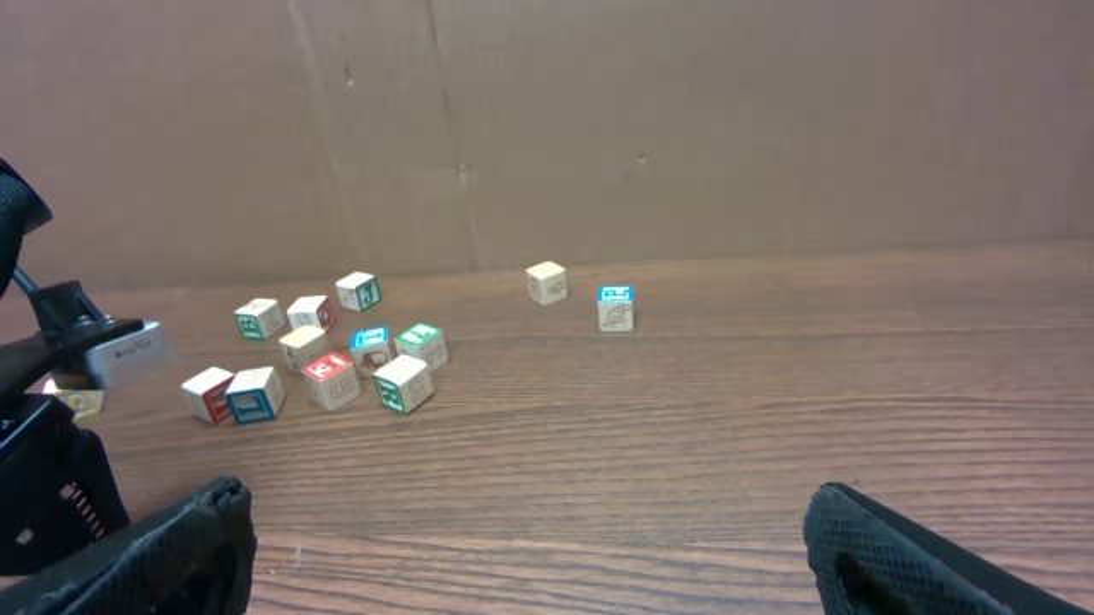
If the arm is centered on the cream cube near (404, 381) and needs to be centered on the whitish cube near (617, 296), does it move left or right in the camera view?
Answer: Right.
If a cloth is pulled across the picture starting from the left edge, which gets covered first: the whitish cube near (617, 296) or the red-printed wooden cube near (332, 374)?
Answer: The red-printed wooden cube.
Viewed in portrait after a clockwise quarter-turn, does the red-printed wooden cube near (332, 374) lie toward the top or bottom?
Answer: Top.
